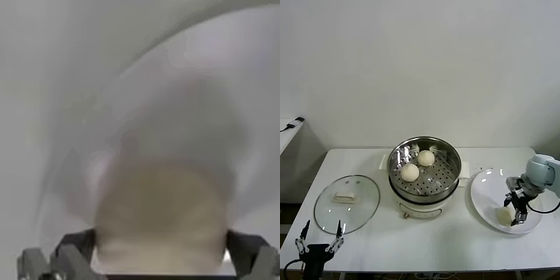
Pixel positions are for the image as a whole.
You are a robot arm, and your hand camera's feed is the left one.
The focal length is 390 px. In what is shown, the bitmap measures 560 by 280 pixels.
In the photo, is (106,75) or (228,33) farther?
(106,75)

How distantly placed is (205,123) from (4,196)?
140 millimetres

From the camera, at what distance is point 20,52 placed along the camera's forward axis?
25.8 cm

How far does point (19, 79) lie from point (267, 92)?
0.161 metres

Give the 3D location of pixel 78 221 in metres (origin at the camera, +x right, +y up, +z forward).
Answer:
(-0.038, -0.050, 0.237)

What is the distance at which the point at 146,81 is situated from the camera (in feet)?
0.759

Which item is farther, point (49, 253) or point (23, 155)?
point (23, 155)

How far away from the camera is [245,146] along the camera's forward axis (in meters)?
0.243

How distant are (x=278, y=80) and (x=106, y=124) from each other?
0.354 ft

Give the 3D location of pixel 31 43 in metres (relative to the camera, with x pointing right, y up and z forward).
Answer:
(-0.073, 0.064, 0.258)

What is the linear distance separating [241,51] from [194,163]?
7.4 centimetres

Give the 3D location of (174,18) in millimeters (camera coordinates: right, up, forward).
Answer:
(23, 80, 254)

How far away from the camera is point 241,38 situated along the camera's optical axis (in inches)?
8.98

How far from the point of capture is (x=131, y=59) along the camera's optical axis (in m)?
0.254

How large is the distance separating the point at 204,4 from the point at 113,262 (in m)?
0.174

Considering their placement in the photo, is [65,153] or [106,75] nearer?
[65,153]

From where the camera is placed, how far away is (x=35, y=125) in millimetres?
256

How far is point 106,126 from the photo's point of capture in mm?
233

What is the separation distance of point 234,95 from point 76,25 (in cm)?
11.3

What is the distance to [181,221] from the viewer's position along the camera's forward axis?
230 millimetres

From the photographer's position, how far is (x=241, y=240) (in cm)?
21.3
